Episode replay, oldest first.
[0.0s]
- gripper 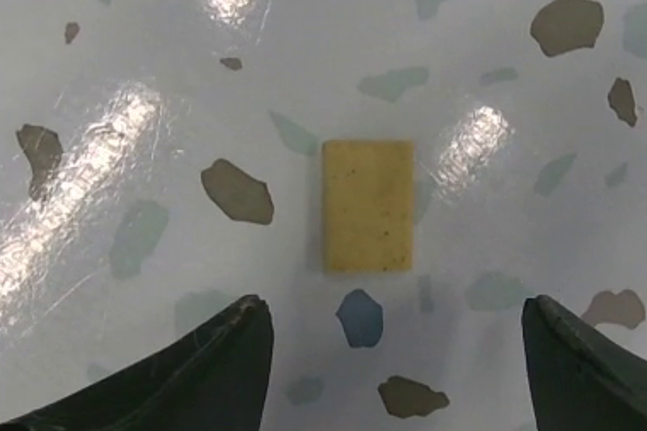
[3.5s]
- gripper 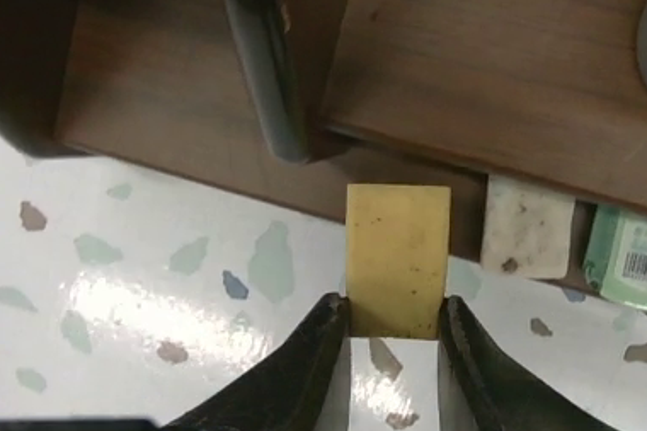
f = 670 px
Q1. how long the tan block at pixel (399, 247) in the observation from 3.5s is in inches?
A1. 1.3 inches.

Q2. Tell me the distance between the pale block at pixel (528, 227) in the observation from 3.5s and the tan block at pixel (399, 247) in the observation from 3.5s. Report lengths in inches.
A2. 1.2 inches.

